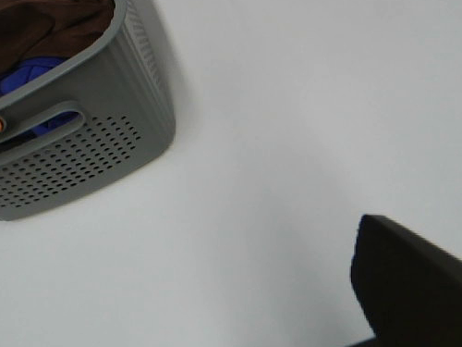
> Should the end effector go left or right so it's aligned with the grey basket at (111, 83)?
left
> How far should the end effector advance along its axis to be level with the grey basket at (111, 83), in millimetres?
That'd be 253 millimetres.
